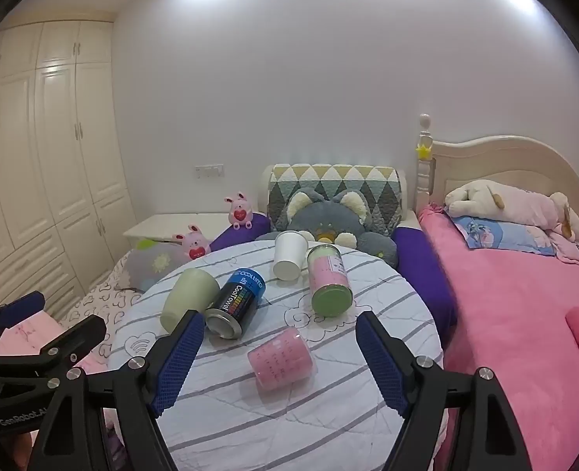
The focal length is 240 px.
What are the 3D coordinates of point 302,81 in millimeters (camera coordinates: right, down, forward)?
(75, -809, 1076)

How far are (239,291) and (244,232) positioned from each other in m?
0.700

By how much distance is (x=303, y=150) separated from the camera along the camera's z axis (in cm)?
126.3

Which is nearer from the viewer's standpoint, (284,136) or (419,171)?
(419,171)

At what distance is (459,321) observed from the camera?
20.43 inches

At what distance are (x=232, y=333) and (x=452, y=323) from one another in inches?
24.13

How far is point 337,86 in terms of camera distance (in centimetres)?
104.5

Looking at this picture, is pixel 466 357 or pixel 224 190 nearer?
pixel 466 357

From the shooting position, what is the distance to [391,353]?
0.079 meters

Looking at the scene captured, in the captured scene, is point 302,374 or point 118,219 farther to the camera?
point 118,219

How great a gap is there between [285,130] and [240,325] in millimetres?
1157

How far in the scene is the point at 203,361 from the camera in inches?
11.39

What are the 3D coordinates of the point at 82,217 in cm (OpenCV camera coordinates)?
(-159.1, -17.8, 134.7)

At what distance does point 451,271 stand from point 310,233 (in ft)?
1.918

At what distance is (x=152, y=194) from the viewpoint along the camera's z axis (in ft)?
5.608

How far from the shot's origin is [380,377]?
3.21 inches

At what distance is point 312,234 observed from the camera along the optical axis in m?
1.014

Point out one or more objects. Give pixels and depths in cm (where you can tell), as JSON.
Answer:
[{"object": "pale green cup", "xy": [187, 297], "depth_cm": 33.4}, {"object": "striped white cloth", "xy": [291, 422], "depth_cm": 20.7}, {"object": "pink bed", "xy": [517, 316]}, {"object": "pink cup", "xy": [281, 363], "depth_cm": 23.8}, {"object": "blue can", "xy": [238, 303], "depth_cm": 33.3}, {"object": "white paper cup", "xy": [289, 256], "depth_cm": 45.1}]
